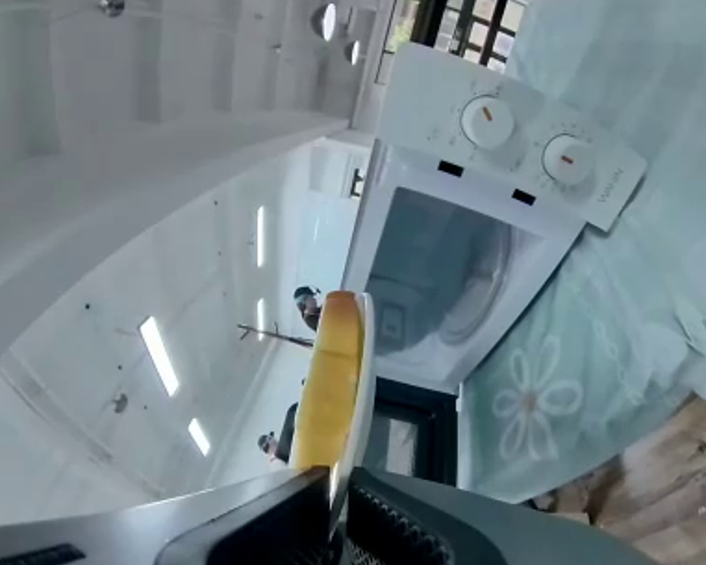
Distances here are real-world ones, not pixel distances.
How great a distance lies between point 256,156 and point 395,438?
9.040 feet

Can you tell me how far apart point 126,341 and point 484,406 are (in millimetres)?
4218

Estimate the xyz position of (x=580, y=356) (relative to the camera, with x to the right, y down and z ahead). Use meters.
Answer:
(0.227, 0.065, 0.228)

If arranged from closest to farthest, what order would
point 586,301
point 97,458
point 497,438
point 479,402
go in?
point 586,301
point 497,438
point 479,402
point 97,458

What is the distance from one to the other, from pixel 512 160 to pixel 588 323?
174 mm

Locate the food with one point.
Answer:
[332, 380]

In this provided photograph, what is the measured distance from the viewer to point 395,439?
375 millimetres

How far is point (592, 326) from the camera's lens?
0.742 feet

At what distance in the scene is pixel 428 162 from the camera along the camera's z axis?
0.829ft

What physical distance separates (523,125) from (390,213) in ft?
0.483

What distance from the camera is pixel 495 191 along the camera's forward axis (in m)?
0.257

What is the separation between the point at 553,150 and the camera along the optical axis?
194 mm

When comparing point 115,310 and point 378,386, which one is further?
point 115,310

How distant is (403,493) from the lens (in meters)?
0.071

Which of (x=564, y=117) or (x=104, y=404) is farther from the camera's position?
(x=104, y=404)

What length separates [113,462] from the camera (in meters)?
2.662

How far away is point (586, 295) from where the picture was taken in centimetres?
24.6

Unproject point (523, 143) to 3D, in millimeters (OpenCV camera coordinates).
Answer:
(135, -116, 202)
